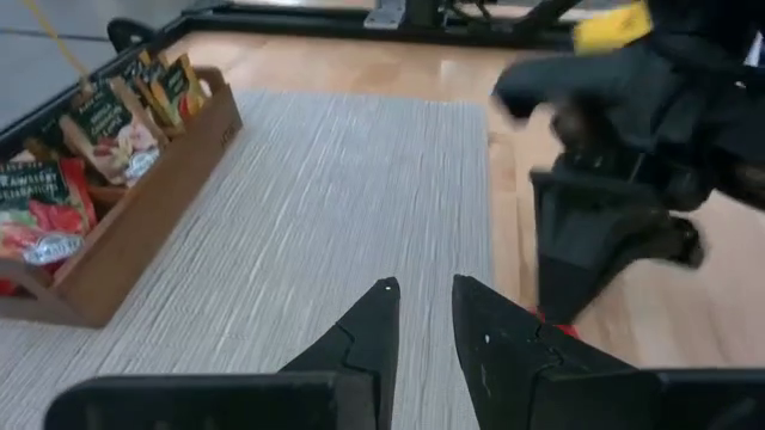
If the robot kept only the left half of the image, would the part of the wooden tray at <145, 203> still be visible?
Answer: yes
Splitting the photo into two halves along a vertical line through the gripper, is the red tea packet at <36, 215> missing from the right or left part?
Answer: right
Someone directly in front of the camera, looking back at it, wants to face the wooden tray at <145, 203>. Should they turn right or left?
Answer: right
